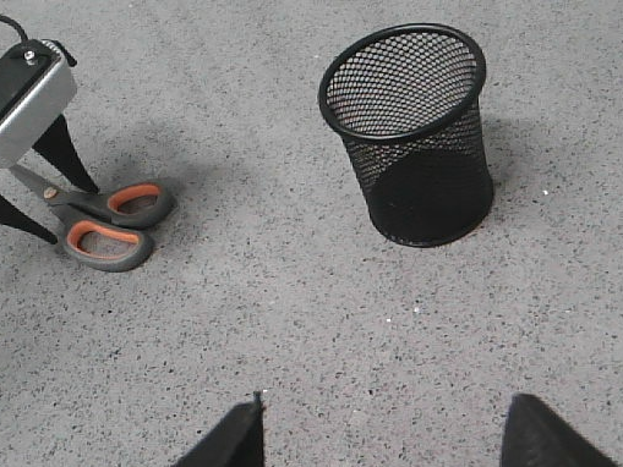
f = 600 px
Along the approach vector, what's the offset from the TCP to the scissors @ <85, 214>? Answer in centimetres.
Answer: 33.7 centimetres
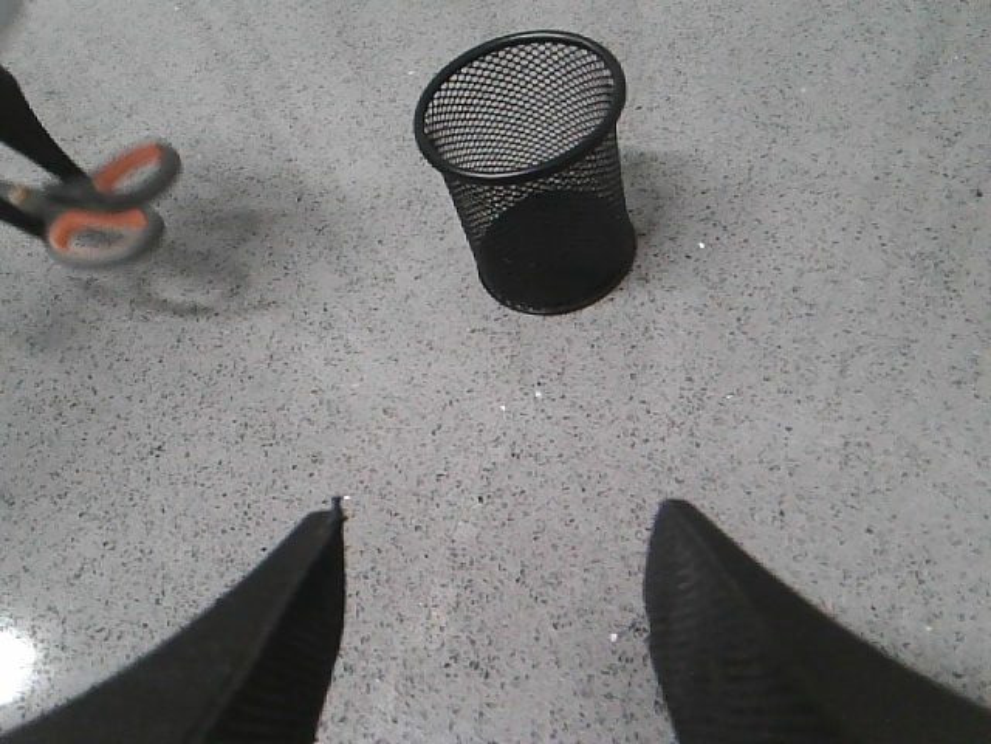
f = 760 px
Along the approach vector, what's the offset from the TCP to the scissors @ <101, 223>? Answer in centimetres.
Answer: 29.2 centimetres
